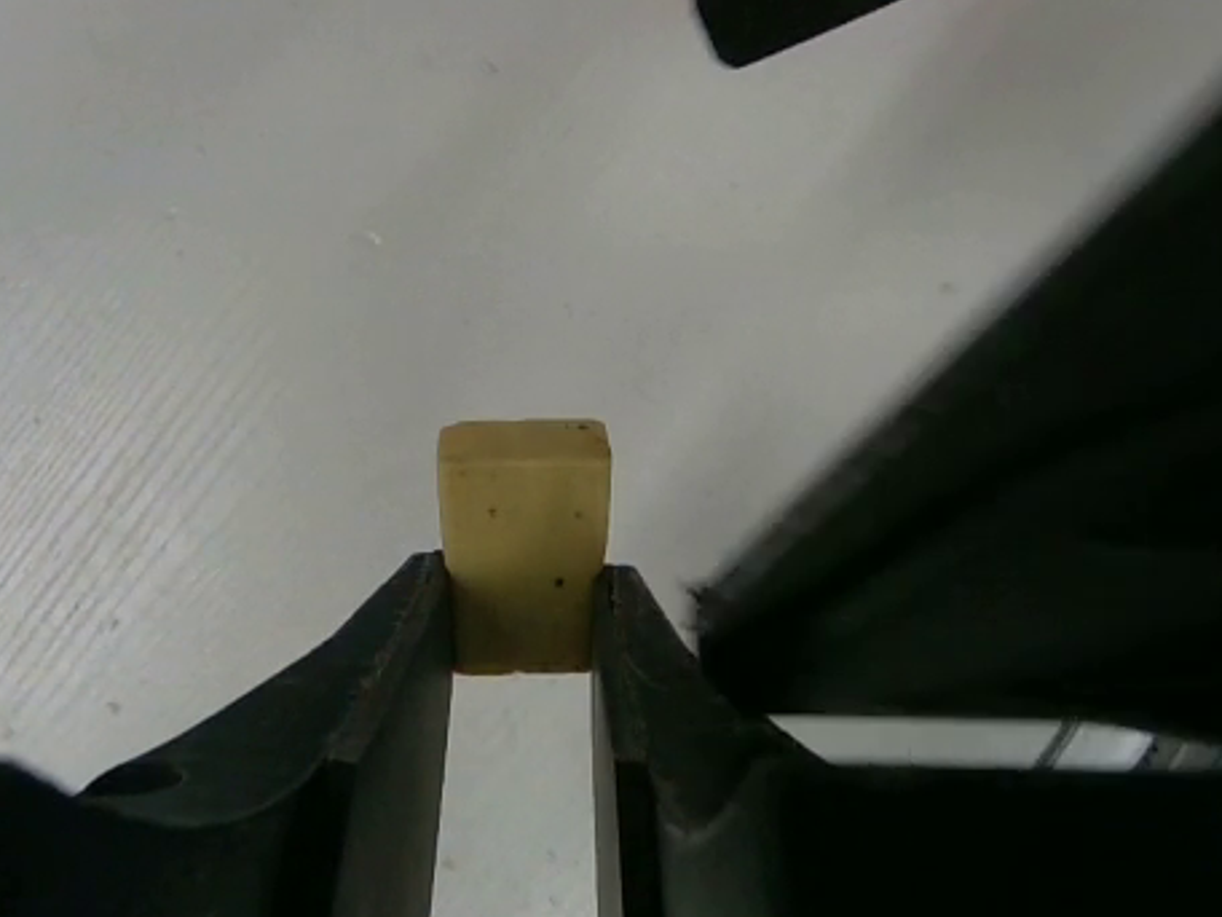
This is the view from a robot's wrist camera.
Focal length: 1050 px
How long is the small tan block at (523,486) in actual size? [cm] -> Around 3.4 cm.
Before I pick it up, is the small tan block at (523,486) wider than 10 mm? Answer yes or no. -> Yes.
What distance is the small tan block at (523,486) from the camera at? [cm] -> Around 12.9 cm.
